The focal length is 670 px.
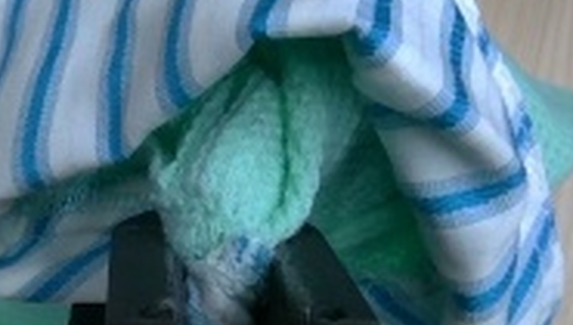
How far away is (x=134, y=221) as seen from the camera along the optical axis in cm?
9.6

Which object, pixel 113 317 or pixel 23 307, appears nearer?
pixel 113 317

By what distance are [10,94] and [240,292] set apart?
43 mm

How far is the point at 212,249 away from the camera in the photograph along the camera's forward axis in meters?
0.090

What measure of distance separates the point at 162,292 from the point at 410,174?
3.6cm

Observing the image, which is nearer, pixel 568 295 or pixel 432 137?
pixel 432 137

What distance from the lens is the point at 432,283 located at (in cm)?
11.0

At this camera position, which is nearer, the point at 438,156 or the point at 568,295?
the point at 438,156

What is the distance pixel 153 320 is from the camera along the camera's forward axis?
0.244ft

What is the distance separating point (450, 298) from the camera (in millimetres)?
102

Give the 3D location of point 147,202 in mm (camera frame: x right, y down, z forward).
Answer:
(-20, 6, 97)

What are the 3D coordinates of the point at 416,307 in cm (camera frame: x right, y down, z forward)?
(2.1, 2.4, 11.5)

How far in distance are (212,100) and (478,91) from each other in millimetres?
34

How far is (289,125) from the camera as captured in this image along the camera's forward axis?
0.095m

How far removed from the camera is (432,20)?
0.089 m

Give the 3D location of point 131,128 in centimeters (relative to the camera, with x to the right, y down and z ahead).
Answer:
(-2.0, -0.4, 8.4)

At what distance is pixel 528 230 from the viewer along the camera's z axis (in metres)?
0.102

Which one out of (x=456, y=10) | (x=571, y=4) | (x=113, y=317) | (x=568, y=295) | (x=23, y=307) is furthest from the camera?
(x=571, y=4)

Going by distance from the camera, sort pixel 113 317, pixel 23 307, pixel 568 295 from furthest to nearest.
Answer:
pixel 568 295 > pixel 23 307 > pixel 113 317

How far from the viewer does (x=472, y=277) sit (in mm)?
98

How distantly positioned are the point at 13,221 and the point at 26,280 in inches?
0.61

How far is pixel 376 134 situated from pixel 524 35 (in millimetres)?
176
